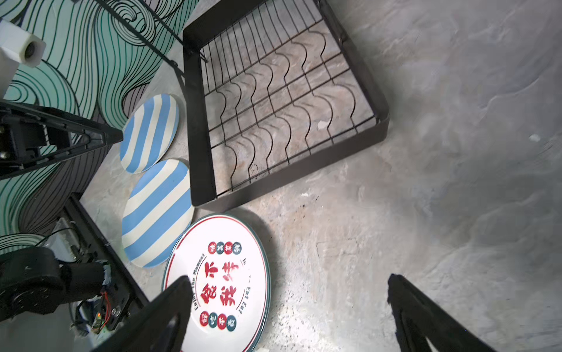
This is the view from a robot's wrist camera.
> What's the left-right and up-down distance between where the gripper is pointing and the dish rack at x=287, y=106? Tell me briefly.
That's 0.0 centimetres to the right and 3.2 centimetres up.
> how far forward must the claw go to be level with the dish rack
Tell me briefly.
Still 29.4 centimetres.
> How far is the blue-and-cream striped plate at x=159, y=208 in front of your fingers, counting only the gripper's forward direction? Tell me briefly.
I'd say 27.0 centimetres.
> Left of the end effector or right of it, where's the blue-and-cream striped plate at x=159, y=208? Tell me briefly.
left
